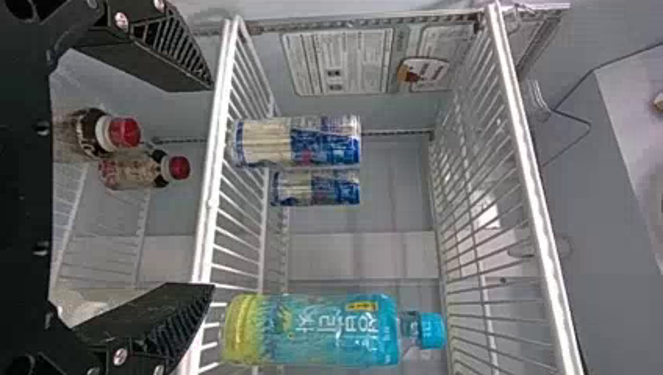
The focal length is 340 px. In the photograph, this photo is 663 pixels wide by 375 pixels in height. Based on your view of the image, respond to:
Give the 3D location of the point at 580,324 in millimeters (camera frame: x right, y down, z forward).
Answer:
(379, 215, 522)

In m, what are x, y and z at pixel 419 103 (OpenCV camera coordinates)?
(0.139, -0.138, 0.570)

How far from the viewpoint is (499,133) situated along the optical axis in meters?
0.380

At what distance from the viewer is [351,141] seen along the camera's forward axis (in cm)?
34.1

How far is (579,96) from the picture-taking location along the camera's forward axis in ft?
1.692

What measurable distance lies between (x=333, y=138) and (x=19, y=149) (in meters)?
0.276

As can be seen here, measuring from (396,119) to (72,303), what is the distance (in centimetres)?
52.5

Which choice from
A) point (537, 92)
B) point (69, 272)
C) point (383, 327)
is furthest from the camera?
point (69, 272)

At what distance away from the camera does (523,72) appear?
1.609ft

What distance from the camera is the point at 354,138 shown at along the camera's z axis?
13.45 inches

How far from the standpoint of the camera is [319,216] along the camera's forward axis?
0.653 meters

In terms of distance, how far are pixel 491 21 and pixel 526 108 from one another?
0.097m

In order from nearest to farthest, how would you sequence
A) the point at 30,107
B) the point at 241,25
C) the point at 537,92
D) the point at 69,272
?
the point at 30,107 < the point at 537,92 < the point at 241,25 < the point at 69,272

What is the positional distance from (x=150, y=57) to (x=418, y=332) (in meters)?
0.305

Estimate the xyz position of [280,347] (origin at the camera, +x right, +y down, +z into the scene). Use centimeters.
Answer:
(-5.1, 14.7, 30.6)

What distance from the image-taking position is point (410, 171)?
0.674m

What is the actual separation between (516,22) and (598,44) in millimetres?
138

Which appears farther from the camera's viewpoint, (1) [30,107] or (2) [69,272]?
(2) [69,272]

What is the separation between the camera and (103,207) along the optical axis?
597 millimetres

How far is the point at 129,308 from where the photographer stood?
142 mm

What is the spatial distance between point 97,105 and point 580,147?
76.8 centimetres

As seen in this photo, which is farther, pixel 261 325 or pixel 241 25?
pixel 241 25

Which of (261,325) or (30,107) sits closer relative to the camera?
(30,107)
